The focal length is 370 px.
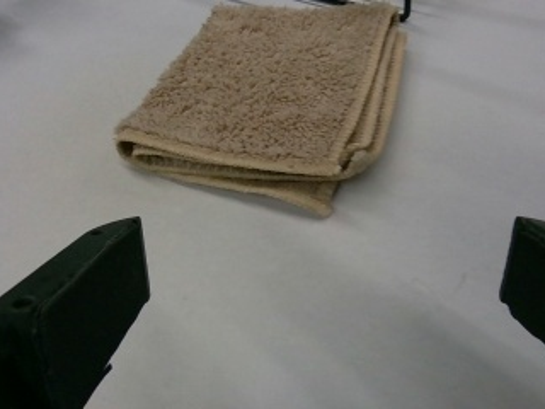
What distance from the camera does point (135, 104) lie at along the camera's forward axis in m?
0.24

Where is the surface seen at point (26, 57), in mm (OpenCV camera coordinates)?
(-206, -124, 317)

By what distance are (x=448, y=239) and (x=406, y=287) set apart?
0.03 metres

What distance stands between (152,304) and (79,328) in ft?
0.30

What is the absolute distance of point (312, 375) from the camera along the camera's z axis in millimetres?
124

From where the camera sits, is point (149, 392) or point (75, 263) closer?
point (75, 263)

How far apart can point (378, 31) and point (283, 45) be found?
0.174ft

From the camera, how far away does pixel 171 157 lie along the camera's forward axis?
0.624 feet

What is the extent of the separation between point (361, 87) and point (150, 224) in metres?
0.12

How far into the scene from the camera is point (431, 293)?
0.13 m

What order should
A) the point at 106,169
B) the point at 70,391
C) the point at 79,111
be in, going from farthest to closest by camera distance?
the point at 79,111 > the point at 106,169 > the point at 70,391

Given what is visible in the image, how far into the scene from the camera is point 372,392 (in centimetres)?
11.6

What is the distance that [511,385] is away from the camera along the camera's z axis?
0.356 ft

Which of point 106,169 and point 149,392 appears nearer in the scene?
point 149,392

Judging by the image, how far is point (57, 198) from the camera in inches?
8.08

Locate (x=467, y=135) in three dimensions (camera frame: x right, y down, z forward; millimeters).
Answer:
(90, -32, 167)

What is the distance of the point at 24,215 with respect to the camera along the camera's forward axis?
0.667 ft

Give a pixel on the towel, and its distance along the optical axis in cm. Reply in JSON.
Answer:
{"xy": [269, 94], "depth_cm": 18.7}
